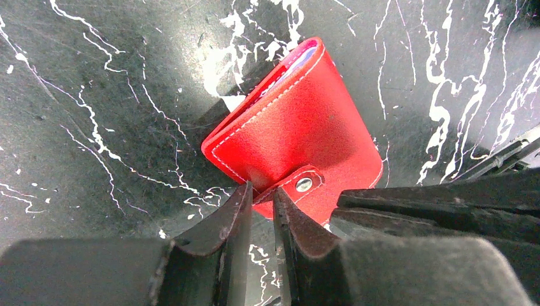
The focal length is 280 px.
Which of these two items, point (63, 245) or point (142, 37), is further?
point (142, 37)

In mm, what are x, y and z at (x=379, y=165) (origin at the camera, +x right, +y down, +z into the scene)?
(76, 6, 181)

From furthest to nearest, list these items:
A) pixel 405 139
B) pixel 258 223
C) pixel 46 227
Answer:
pixel 405 139
pixel 258 223
pixel 46 227

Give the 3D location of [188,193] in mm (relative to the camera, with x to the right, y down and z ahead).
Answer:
(-41, 20, 147)

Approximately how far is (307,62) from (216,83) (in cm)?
4.1

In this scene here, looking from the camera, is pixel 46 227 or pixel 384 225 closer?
pixel 384 225

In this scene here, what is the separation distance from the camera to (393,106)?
186 millimetres

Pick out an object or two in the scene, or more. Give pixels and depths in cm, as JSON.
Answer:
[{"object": "card holder", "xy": [299, 121], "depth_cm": 13.1}]

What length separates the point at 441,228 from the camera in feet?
0.303

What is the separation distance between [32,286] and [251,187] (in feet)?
0.376

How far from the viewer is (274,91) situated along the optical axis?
4.72 inches

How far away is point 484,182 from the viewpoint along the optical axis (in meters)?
0.087

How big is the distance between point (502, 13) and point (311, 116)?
0.563 feet

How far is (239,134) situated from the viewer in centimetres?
12.4

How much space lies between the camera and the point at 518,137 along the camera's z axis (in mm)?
309

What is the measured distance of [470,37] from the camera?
18.6 cm

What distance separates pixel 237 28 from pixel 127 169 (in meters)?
0.079

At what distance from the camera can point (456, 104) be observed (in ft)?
0.719
